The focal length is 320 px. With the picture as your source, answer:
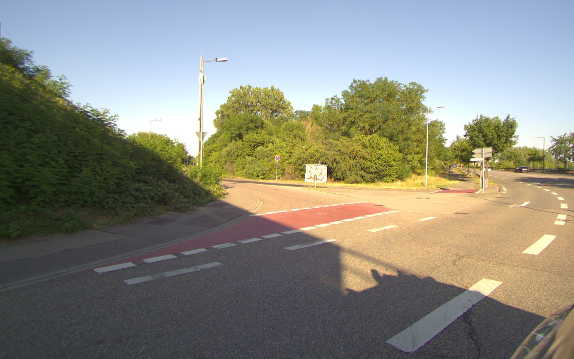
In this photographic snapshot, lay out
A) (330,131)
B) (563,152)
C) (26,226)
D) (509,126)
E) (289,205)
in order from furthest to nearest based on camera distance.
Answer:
(563,152)
(330,131)
(509,126)
(289,205)
(26,226)

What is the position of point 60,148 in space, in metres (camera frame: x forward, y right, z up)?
(8.51, -6.07, 0.80)

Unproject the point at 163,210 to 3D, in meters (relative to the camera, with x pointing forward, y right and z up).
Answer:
(10.26, -3.98, -0.96)

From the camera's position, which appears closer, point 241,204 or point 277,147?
point 241,204

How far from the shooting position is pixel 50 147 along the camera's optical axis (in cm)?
802

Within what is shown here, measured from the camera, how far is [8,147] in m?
7.41

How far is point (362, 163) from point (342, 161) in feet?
7.37

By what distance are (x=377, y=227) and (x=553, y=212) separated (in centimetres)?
884

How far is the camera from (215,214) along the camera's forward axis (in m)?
10.4

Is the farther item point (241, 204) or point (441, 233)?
point (241, 204)

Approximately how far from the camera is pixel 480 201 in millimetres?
16933

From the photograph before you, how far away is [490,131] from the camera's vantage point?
3540cm

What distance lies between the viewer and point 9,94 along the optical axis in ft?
31.0

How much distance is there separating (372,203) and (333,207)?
3286mm

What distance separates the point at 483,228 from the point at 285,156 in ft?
109

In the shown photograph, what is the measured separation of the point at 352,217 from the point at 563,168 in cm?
8644

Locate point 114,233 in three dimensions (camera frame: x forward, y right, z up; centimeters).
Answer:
(724, -392, -118)

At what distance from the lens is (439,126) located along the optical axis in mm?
41809

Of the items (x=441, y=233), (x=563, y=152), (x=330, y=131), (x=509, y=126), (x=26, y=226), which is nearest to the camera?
(x=26, y=226)

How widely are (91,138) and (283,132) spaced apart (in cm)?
3655

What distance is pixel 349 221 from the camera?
975 cm

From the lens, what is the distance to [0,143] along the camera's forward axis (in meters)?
8.13

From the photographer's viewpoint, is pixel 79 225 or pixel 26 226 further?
pixel 79 225
